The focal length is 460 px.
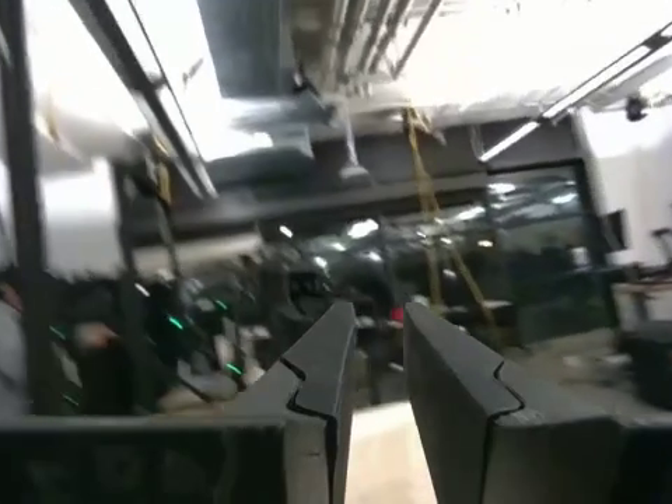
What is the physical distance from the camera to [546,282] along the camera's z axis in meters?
4.862

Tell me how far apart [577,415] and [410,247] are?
4.917 m

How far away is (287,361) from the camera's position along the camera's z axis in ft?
0.244

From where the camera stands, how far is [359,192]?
5013 millimetres

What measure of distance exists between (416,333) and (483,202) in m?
5.249

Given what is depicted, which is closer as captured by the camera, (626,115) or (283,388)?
(283,388)

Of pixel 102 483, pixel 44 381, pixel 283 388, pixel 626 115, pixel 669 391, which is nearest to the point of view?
pixel 102 483

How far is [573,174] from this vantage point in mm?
5135

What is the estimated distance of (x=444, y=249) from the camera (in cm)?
492.0

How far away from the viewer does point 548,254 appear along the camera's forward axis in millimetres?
4927

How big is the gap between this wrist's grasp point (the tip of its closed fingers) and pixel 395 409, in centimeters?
43.7

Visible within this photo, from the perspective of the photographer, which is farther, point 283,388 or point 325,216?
point 325,216

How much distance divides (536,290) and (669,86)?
2330 mm

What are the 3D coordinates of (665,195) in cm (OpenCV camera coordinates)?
(324.8, -55.8, 437.9)

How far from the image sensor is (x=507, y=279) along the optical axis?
15.974 feet

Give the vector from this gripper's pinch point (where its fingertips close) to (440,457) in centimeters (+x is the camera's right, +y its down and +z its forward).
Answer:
(0.6, 1.9, -2.7)

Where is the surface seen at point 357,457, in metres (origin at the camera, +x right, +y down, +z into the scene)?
(0.024, 0.221, 0.489)

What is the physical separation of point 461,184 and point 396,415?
4865 mm

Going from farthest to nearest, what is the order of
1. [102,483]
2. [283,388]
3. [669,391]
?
[669,391], [283,388], [102,483]

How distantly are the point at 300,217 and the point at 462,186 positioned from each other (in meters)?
1.848

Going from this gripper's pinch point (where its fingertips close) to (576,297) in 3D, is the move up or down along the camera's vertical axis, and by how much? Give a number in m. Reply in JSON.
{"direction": "down", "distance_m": 0.469}

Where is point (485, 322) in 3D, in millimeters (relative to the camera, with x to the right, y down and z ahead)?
(1578, 746, 4779)

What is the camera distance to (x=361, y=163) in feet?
16.695

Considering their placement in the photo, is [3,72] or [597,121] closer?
[3,72]

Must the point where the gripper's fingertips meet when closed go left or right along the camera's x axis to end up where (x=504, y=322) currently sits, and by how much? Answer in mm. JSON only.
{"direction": "right", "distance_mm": 1777}

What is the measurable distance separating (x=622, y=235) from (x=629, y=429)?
15.862 ft

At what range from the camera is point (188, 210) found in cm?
473.9
